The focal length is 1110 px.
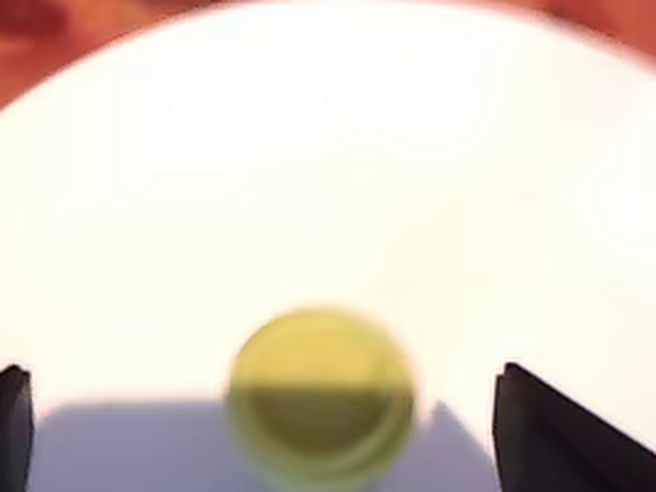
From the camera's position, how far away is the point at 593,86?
0.235 meters

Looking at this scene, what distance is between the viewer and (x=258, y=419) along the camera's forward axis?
17.7 centimetres

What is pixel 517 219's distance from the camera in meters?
0.230

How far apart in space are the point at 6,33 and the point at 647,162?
14.8 centimetres

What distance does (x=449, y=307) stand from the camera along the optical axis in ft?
0.729

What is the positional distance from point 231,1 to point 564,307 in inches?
4.27

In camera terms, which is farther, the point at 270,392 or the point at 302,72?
the point at 302,72

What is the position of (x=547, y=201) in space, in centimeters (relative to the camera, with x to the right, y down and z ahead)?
(4.4, -0.9, 23.1)

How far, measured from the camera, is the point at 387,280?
22.5 cm

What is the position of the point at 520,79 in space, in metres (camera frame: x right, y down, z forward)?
(0.040, -0.035, 0.237)

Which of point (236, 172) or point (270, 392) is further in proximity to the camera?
point (236, 172)

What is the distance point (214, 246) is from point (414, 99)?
5.4cm

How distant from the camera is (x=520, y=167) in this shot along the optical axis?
233mm

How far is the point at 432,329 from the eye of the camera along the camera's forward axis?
220 mm

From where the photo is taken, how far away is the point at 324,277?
0.225 metres

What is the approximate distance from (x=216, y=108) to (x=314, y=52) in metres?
0.025

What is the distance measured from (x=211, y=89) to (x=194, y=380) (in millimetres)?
63

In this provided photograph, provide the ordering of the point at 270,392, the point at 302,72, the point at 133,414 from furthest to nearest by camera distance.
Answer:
the point at 302,72 > the point at 133,414 > the point at 270,392

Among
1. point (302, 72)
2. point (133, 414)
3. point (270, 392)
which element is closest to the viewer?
point (270, 392)

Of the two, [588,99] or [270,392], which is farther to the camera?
[588,99]

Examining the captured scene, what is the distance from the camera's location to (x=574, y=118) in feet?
0.766

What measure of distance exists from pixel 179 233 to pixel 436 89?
0.063 metres

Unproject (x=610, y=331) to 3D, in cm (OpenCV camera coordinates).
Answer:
(5.3, 1.6, 21.9)
